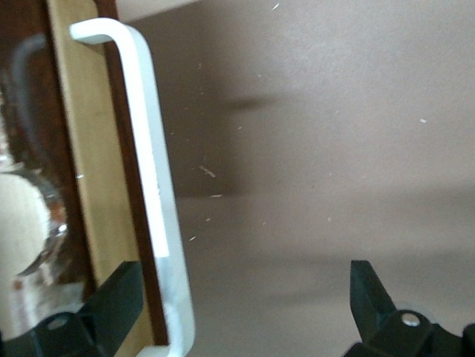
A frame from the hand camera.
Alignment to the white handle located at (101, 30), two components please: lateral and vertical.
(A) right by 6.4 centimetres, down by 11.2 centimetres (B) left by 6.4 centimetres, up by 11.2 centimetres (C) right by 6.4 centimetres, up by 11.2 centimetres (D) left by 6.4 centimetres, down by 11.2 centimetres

B

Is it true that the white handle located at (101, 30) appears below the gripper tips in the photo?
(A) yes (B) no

B

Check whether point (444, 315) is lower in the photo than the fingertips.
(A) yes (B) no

A

